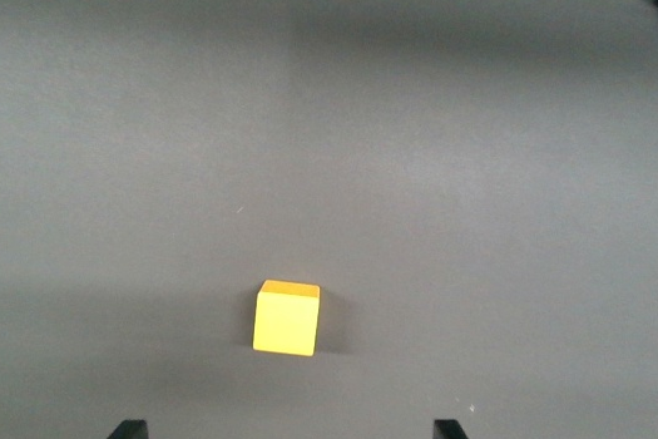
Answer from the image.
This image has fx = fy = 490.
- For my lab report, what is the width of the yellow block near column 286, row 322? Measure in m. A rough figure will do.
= 0.05
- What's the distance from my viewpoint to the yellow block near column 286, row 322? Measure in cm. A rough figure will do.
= 40
